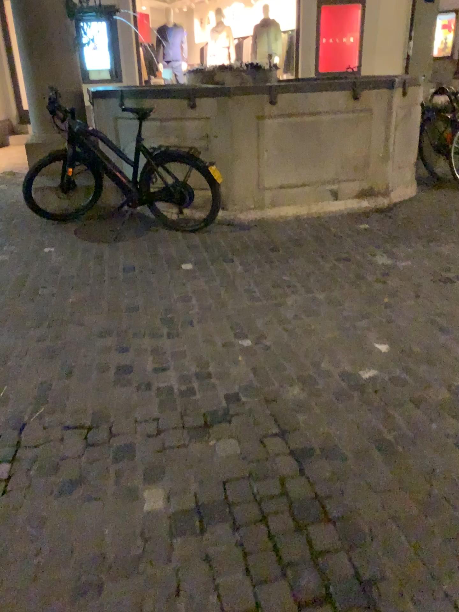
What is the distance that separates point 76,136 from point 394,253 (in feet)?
8.74

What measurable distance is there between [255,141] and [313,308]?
5.99 feet

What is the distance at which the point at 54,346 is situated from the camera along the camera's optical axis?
265cm

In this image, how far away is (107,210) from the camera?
470cm

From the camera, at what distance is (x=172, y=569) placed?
141 centimetres

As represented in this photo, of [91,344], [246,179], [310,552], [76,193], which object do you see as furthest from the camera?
[76,193]

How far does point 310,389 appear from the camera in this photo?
2227mm

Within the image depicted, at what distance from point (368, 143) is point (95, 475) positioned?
3.74 meters

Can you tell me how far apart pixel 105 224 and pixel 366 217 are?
232 centimetres

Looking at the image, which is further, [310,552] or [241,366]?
[241,366]

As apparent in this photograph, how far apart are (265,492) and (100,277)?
7.24 feet

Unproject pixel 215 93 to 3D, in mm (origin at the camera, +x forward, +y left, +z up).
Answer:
(4145, 109, 1683)

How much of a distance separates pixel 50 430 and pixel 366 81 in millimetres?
3755

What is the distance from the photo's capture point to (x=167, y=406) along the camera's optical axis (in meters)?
2.14

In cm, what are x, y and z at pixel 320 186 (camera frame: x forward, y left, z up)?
(447, -81, 99)

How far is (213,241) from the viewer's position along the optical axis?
405cm

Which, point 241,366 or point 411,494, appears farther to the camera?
point 241,366

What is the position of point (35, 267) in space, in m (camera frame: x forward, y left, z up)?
(3.64, 1.38, 0.23)

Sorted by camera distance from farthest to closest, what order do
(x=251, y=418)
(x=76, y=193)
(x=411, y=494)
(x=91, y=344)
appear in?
(x=76, y=193)
(x=91, y=344)
(x=251, y=418)
(x=411, y=494)

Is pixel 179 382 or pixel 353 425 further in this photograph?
pixel 179 382

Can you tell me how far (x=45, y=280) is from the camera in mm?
3449

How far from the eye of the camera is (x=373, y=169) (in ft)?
14.9

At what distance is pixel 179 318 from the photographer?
9.53ft
